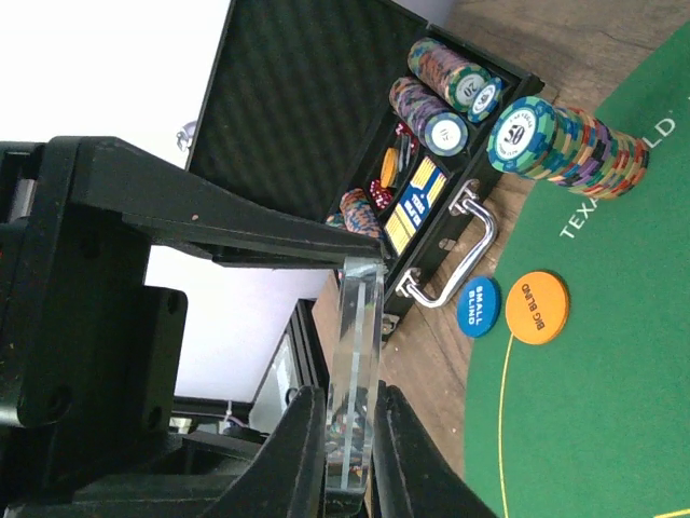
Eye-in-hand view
From the camera's viewpoint, the farther of pixel column 404, row 266 and pixel column 579, row 272 is pixel column 404, row 266.
The estimated depth of pixel column 157, row 38 from the camera is 19 inches.
Relative to the camera, pixel column 622, row 97 sits at a depth of 10 inches.
From the lens, pixel column 543, row 189 is about 12 inches away.
In camera coordinates, pixel column 108, row 109 has a depth of 21 inches.
The distance from the camera to pixel column 427, row 204 is 16 inches.
